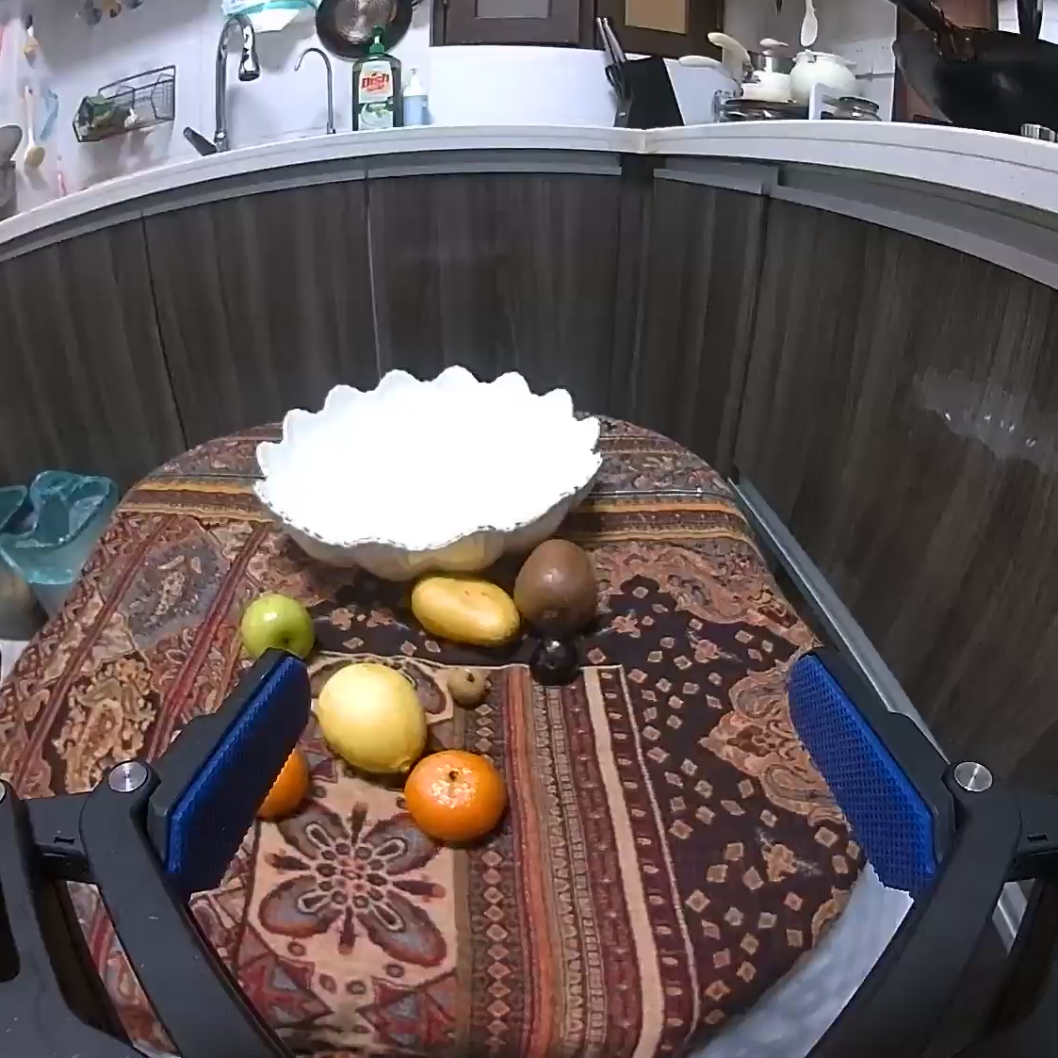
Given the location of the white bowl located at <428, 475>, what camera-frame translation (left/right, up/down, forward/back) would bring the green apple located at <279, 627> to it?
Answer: 5.2 centimetres to the right, 9.5 centimetres up, 21.3 centimetres forward
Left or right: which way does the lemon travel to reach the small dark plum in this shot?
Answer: right
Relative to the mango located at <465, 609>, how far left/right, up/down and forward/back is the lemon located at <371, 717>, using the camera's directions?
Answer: 3.6 centimetres to the left, 3.7 centimetres down, 9.2 centimetres back
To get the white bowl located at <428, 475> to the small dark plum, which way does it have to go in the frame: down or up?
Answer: down
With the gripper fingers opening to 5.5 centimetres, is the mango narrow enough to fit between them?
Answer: yes
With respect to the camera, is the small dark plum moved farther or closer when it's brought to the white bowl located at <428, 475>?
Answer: farther
